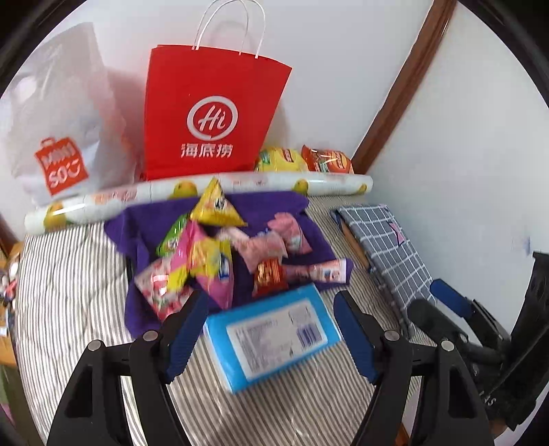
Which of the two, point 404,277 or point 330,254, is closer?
point 330,254

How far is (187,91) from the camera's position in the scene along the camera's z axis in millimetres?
239

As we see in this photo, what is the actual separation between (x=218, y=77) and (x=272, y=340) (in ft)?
1.191

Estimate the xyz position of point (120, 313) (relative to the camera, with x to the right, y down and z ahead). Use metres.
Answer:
(-0.207, 0.102, 0.222)

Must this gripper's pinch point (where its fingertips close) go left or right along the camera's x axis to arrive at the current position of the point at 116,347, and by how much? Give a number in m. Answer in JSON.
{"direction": "left", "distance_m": 0.066}

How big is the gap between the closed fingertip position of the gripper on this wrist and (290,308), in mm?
133

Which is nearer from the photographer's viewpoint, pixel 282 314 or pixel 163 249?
pixel 282 314

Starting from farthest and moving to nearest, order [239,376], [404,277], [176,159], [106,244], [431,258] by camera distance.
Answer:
[431,258] > [404,277] > [176,159] > [106,244] > [239,376]

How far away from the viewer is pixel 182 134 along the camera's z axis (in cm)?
29.9

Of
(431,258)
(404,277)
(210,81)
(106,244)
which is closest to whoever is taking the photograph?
(210,81)

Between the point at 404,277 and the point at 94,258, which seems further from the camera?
the point at 404,277

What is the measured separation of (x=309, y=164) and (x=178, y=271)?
462 mm

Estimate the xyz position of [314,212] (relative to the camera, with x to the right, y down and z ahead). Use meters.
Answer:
(0.103, -0.063, 0.491)

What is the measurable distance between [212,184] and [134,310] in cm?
20.5

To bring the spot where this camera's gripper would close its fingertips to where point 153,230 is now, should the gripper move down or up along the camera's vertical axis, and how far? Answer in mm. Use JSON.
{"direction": "up", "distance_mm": 48}

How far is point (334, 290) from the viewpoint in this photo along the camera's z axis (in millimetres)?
368

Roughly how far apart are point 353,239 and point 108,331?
48.9cm

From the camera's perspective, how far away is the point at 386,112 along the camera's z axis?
1.812ft

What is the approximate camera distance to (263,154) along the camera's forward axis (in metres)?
0.464

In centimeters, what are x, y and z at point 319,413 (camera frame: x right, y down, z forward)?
(6.9, 24.9, 21.8)

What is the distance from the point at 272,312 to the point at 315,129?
0.542 metres

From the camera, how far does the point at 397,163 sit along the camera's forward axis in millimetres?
610

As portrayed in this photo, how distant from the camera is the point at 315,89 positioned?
1.460ft

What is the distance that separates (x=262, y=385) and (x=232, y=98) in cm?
42.3

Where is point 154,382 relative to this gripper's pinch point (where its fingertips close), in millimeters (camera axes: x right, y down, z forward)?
(-37, 12, -82)

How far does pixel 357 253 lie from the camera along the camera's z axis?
44.5 cm

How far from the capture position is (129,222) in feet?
0.894
